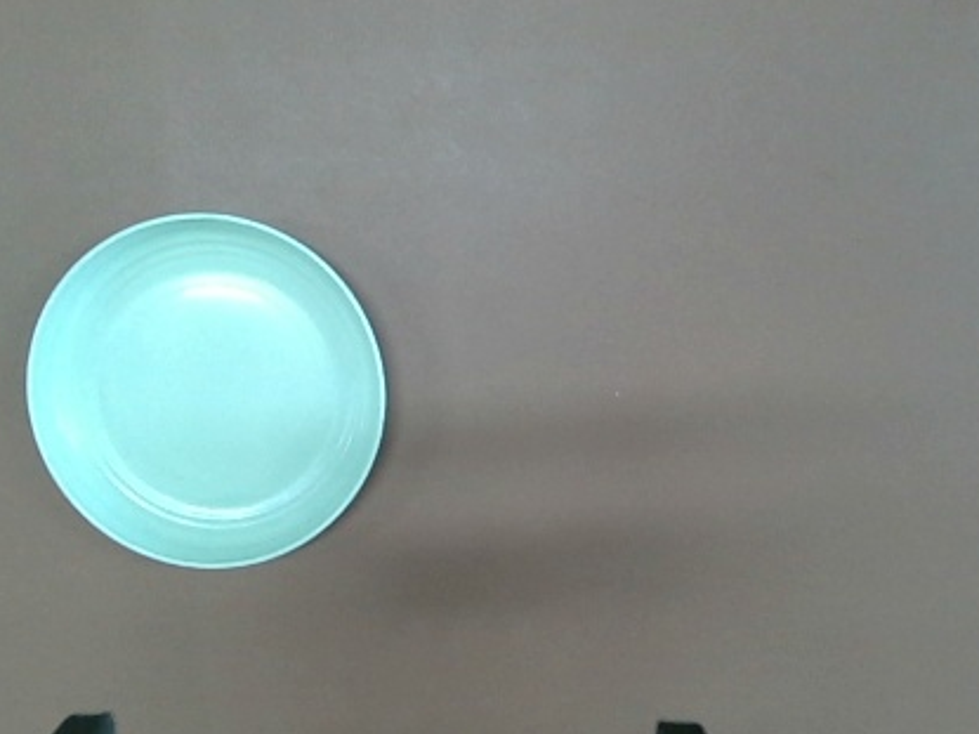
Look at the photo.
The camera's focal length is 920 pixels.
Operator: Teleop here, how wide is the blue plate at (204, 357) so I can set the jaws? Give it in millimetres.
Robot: 197 mm or so.
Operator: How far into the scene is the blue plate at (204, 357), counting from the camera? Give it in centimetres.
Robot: That's 52.0 cm.
